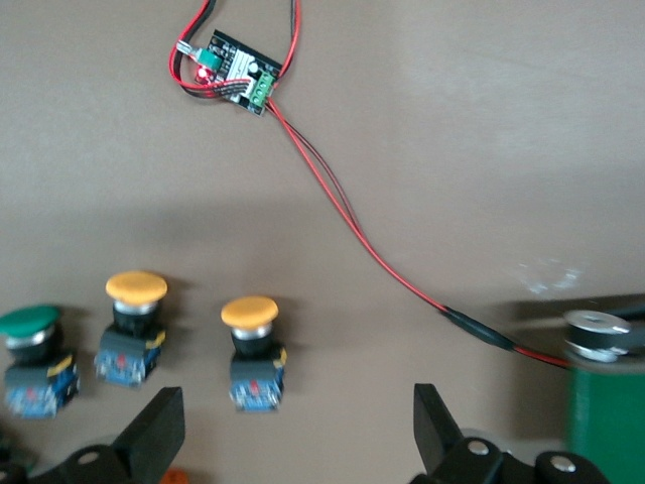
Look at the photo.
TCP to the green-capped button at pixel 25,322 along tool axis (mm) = 113
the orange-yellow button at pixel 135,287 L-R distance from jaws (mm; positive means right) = -121
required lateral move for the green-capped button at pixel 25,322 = left
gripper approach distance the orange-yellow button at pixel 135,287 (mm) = 107
